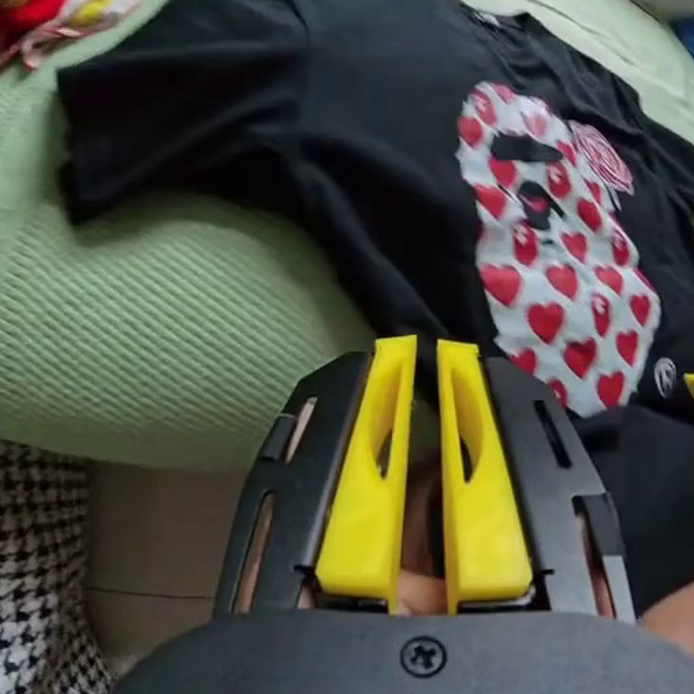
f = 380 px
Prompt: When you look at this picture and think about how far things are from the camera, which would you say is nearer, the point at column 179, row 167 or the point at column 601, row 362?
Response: The point at column 179, row 167 is closer to the camera.

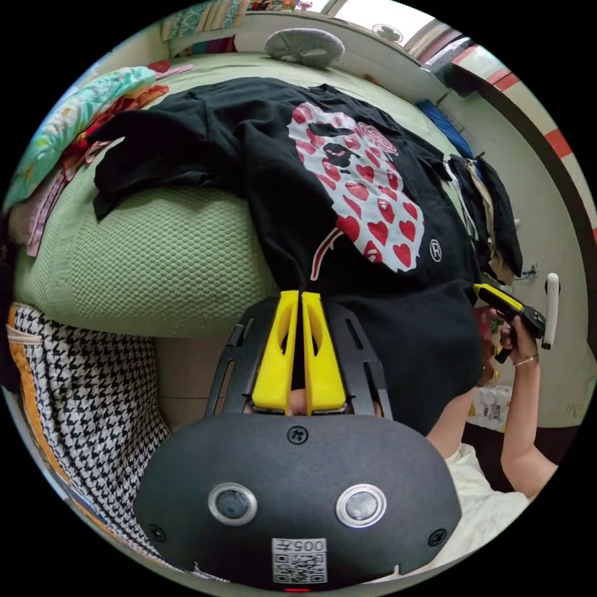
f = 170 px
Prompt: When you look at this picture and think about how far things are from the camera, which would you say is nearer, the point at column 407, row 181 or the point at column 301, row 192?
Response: The point at column 301, row 192 is closer to the camera.

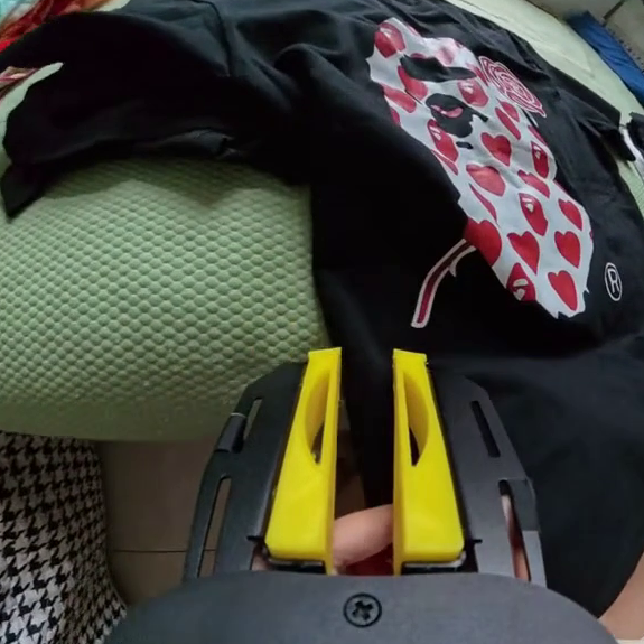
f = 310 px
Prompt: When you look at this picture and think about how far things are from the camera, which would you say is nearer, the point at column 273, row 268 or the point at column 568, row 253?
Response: The point at column 273, row 268 is closer to the camera.

